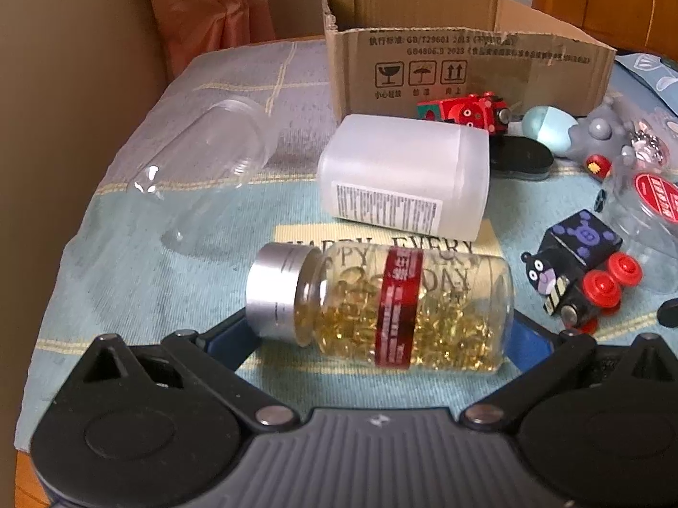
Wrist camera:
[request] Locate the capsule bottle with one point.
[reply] (384, 311)
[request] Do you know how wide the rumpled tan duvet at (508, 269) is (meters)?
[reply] no rumpled tan duvet in view
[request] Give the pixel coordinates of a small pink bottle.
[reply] not in the image
